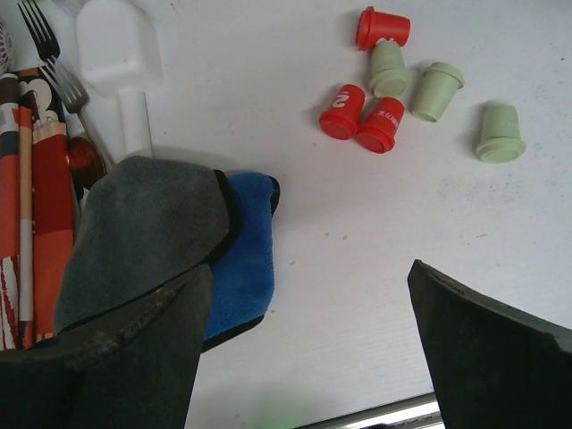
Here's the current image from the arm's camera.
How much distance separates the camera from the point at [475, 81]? 32.4 centimeters
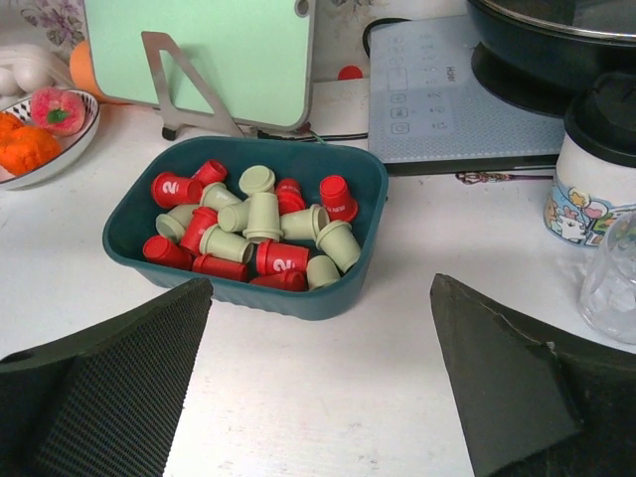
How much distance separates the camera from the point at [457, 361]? 12.2 centimeters
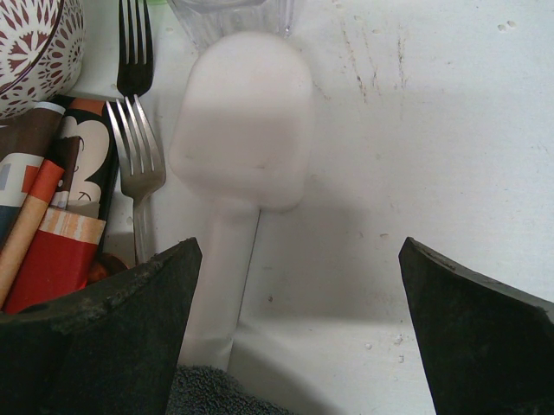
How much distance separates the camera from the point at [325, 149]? 19.1 centimeters
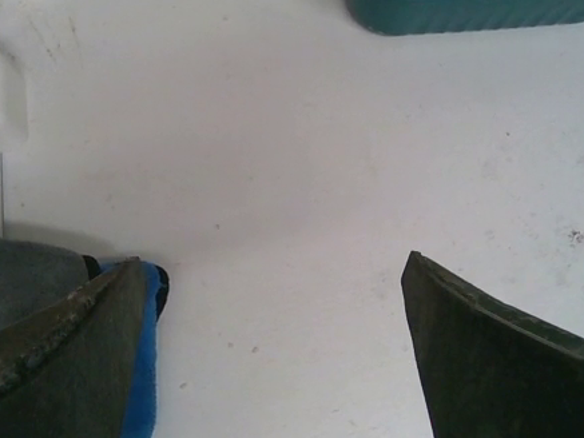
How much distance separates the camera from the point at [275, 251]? 38.6 centimeters
